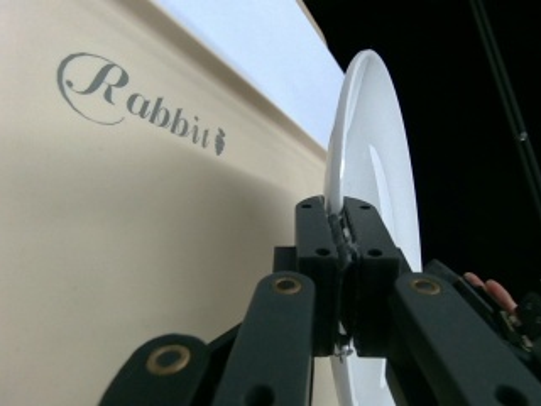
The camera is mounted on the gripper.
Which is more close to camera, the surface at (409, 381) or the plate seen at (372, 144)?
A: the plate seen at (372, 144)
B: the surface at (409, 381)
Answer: B
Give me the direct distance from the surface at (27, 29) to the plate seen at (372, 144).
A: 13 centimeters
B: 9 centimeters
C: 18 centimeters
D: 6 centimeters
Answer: C
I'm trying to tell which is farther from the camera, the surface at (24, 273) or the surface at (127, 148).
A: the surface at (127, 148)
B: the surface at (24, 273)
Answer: A
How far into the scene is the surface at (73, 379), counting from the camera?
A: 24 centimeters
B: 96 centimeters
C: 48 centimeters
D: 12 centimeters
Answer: D
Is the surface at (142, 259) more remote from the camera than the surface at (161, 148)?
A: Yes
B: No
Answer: B
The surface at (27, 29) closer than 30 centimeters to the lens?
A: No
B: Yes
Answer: B
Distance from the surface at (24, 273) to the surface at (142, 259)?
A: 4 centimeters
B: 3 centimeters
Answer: A
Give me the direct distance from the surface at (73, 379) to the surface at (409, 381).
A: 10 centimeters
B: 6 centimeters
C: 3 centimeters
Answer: A
